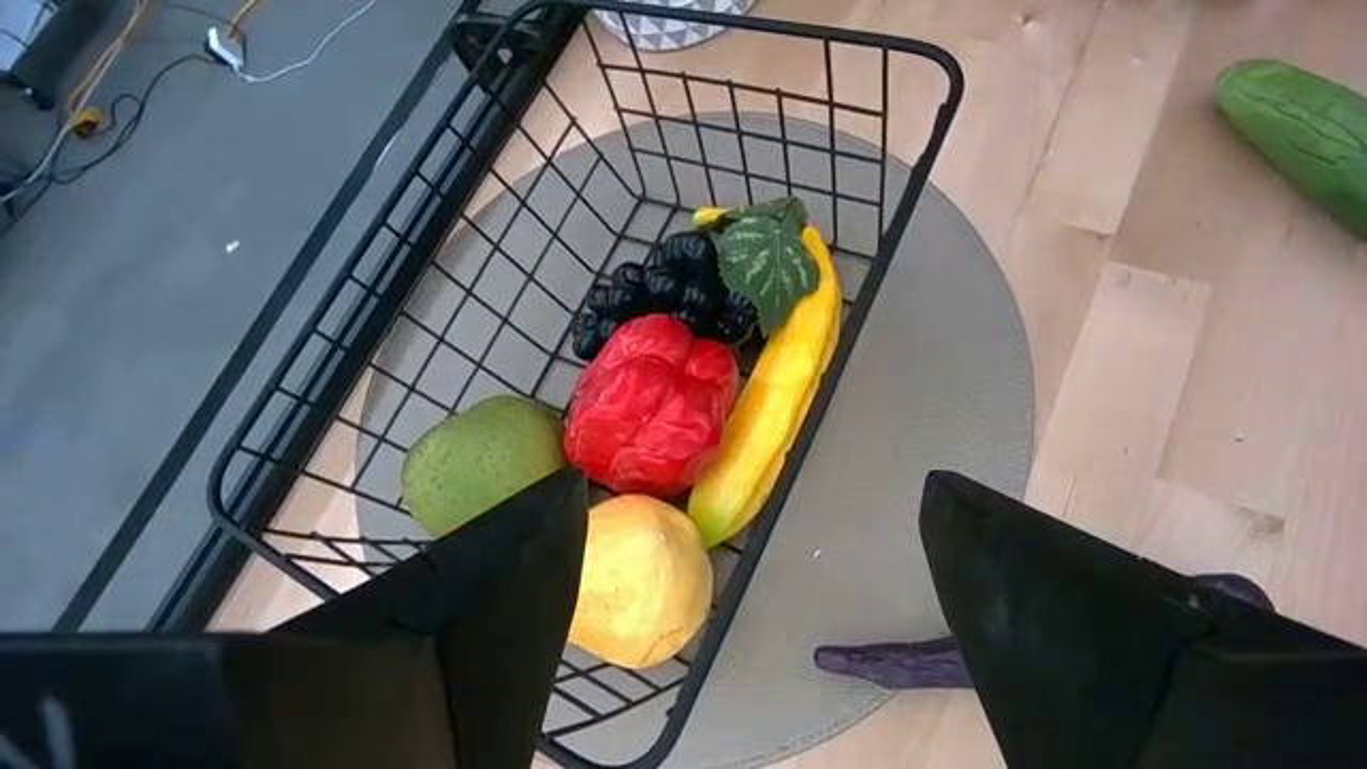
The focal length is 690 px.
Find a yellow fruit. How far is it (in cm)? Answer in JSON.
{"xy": [648, 567], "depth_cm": 26.4}
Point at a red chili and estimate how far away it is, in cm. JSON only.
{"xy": [656, 385], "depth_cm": 28.4}
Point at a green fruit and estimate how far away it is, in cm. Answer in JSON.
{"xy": [485, 451], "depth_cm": 31.3}
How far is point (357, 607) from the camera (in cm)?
6.6
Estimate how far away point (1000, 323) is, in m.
0.362
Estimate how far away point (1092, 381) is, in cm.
33.7
